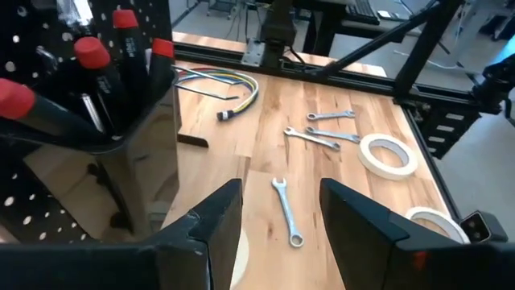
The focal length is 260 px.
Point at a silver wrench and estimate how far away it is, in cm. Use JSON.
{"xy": [295, 237], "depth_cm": 38.6}
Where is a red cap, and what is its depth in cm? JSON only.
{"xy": [17, 95], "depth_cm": 10.5}
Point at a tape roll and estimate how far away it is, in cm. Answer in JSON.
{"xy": [374, 140], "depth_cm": 54.6}
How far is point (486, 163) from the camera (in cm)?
185.7
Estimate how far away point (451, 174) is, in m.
1.731
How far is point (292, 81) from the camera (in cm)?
71.5
